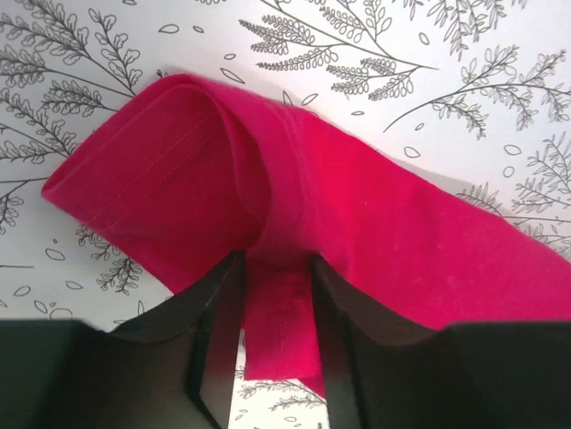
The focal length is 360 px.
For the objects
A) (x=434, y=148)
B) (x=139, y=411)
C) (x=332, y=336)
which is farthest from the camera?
(x=434, y=148)

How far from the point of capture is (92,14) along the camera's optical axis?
0.343 feet

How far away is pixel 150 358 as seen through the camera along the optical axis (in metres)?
0.05

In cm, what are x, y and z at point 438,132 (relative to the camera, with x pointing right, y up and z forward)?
(6.6, 3.6, 15.6)

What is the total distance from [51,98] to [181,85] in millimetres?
41

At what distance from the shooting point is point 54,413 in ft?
0.11

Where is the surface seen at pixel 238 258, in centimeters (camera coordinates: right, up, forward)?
(-1.8, -1.6, 13.5)

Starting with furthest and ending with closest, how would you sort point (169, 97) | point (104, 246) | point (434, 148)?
1. point (434, 148)
2. point (104, 246)
3. point (169, 97)

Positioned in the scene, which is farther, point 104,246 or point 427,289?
point 427,289

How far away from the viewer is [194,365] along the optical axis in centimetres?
7.2

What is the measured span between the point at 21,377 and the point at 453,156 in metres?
0.17

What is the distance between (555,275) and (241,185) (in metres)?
0.17

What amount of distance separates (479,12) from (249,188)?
0.363 ft

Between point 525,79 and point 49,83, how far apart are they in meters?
0.18

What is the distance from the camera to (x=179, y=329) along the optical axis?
71 mm

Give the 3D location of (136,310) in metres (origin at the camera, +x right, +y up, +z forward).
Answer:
(-0.064, -0.041, 0.153)

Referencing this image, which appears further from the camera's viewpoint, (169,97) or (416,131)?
(416,131)

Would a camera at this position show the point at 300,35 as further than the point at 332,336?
Yes

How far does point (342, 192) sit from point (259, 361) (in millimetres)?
83

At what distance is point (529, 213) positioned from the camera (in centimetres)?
19.5

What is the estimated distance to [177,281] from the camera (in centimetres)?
14.4

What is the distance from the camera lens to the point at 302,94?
5.23 inches

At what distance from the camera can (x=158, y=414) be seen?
2.32 inches
